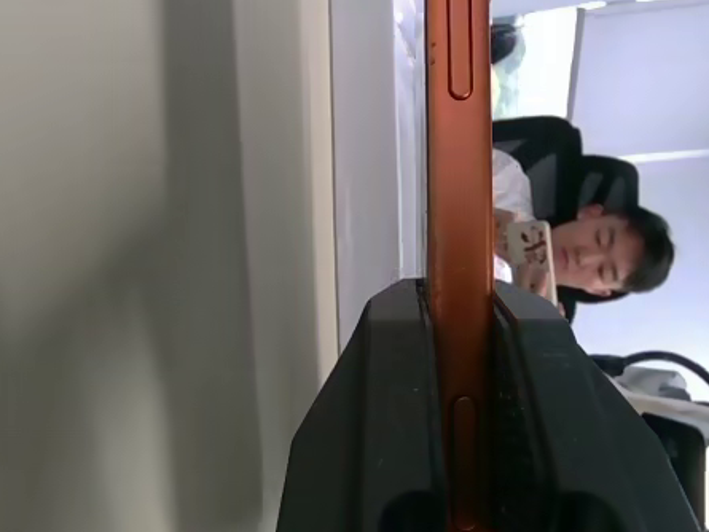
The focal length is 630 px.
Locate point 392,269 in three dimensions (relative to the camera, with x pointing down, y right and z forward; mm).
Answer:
(1, 13, 212)

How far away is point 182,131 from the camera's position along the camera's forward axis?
117 mm

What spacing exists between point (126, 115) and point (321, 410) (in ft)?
0.20

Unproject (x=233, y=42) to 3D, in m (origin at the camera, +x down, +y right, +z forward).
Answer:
(-0.051, -0.028, 0.144)

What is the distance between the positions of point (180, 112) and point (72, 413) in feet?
0.19

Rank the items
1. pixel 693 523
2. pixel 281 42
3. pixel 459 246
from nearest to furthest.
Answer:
pixel 693 523, pixel 459 246, pixel 281 42

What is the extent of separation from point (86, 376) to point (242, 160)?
69mm

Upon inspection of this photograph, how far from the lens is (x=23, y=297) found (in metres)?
0.08

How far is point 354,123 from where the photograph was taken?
21.7 centimetres

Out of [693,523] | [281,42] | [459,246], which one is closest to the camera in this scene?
[693,523]

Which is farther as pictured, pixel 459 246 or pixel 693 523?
pixel 459 246

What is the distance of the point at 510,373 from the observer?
0.07 meters

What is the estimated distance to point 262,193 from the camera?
6.11 inches

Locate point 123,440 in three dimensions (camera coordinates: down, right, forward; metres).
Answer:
(0.026, -0.034, 0.096)

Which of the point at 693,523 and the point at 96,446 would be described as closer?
the point at 693,523

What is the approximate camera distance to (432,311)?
84mm

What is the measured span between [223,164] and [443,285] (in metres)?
0.07

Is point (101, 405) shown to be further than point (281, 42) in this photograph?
No

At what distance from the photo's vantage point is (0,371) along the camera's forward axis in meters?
0.08

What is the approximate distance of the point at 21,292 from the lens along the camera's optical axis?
80 millimetres

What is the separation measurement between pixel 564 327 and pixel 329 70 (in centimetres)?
16.7

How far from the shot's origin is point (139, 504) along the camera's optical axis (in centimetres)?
9.8
